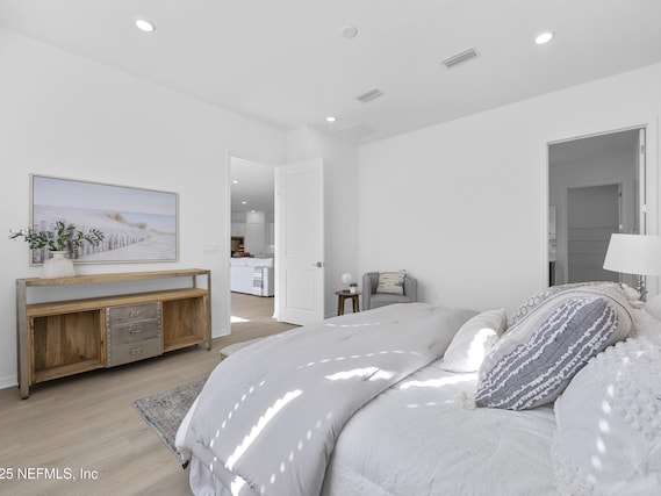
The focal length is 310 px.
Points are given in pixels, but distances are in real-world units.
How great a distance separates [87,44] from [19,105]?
0.77 meters

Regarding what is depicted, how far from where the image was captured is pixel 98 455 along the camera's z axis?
179 cm

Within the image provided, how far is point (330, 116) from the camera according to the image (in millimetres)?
4223

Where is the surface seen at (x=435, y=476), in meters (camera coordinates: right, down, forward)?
(0.27, 0.59, 0.79)

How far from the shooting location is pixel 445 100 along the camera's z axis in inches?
145

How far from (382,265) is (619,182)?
3992 mm

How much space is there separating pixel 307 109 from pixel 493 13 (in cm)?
229

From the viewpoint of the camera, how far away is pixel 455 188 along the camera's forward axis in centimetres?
422

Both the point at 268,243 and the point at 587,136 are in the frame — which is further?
the point at 268,243

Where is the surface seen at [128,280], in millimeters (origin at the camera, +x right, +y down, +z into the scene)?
(-1987, 322, 3175)

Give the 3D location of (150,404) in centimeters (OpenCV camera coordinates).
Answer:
(-130, 114, 233)

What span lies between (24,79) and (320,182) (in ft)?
9.63

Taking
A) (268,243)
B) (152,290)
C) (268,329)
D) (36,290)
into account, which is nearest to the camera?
(36,290)

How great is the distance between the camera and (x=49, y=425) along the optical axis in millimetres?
2106

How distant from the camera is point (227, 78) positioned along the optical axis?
10.9 ft

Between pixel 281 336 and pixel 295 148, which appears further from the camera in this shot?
pixel 295 148

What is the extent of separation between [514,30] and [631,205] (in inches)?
163

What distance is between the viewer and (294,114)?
4164mm

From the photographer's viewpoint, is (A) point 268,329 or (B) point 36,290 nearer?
(B) point 36,290

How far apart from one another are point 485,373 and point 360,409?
0.45m

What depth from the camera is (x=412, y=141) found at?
4657 mm

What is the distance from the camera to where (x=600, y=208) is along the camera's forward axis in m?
5.65

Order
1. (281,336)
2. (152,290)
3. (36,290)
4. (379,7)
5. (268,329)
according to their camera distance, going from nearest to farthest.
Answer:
(281,336) → (379,7) → (36,290) → (152,290) → (268,329)
